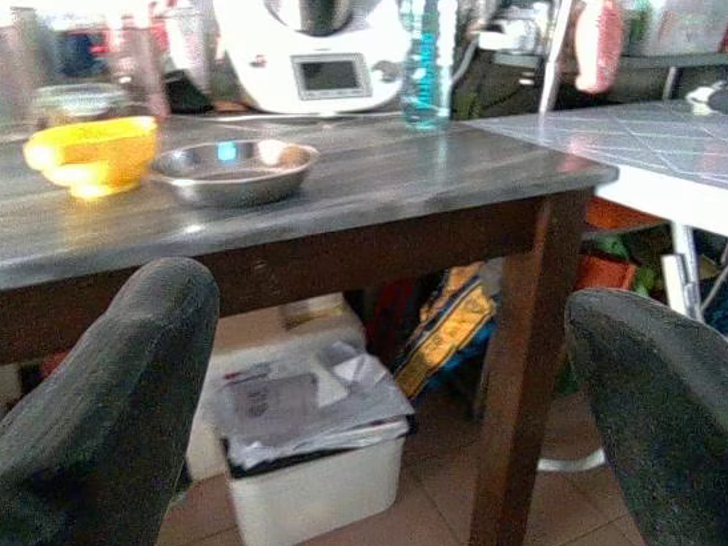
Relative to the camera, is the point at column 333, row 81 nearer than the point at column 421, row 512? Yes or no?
Yes
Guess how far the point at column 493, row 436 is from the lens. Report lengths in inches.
The camera is 31.3 inches from the point at column 493, row 436.
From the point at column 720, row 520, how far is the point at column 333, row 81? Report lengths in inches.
They're about 33.5 inches apart.
